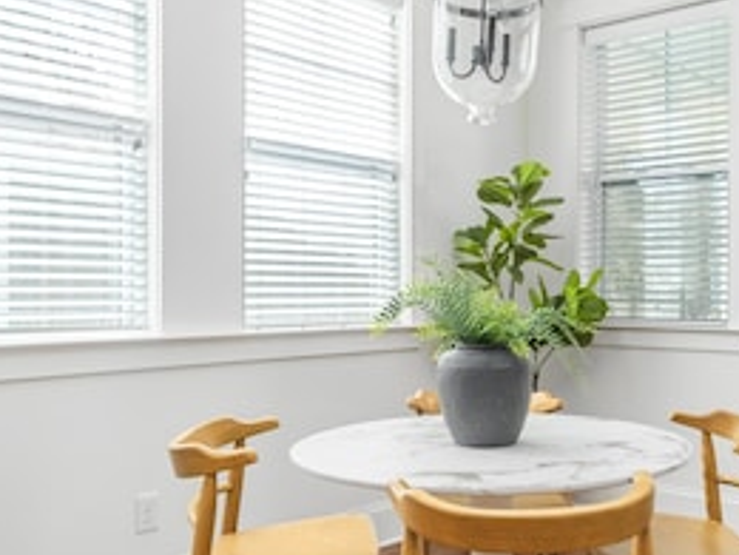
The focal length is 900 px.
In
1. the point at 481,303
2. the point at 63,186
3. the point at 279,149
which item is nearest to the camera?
the point at 481,303

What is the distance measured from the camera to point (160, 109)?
3.17m

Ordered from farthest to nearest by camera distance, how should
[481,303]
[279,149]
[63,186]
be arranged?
[279,149], [63,186], [481,303]

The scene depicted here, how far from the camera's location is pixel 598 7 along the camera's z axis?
14.1 feet

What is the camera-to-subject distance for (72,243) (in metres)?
3.00

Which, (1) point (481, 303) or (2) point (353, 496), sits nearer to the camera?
(1) point (481, 303)

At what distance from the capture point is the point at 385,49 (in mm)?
4004

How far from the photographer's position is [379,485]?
1749mm

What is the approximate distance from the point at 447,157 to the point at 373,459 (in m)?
2.42

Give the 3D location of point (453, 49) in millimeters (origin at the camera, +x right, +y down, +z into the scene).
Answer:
(229, -594, 2389)

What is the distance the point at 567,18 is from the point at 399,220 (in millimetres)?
1388

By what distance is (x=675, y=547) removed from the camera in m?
2.08

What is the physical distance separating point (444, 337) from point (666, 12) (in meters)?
2.63

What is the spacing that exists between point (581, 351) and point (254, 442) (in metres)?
1.74

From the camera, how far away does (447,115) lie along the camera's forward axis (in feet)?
13.8

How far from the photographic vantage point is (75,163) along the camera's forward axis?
3016mm

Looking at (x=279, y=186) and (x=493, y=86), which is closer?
(x=493, y=86)

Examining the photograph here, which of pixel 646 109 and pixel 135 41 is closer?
pixel 135 41

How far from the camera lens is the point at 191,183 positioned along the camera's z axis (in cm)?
324

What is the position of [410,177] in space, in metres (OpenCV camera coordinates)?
(0.20, -0.44, 4.04)

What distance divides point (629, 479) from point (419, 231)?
2.38m

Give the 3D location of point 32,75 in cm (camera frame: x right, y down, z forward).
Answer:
(-100, -60, 291)

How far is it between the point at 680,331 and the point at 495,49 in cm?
210
